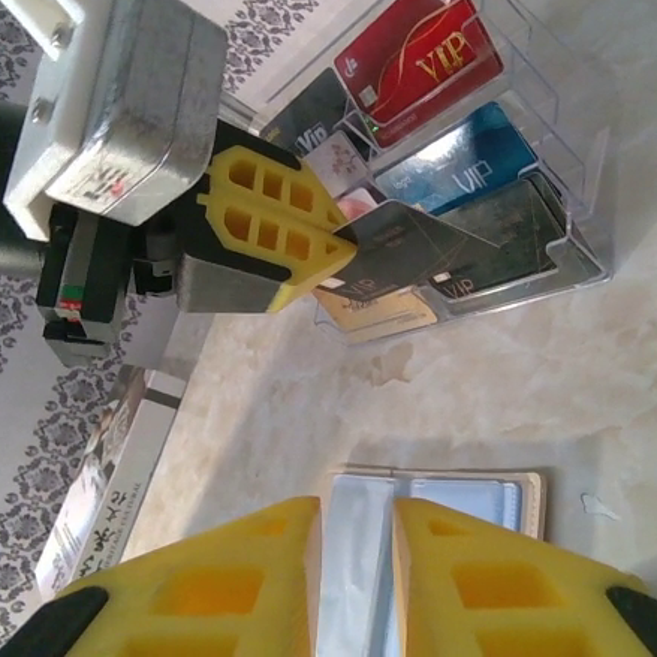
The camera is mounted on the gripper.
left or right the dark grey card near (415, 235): right
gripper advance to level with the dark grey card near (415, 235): 5.4 inches
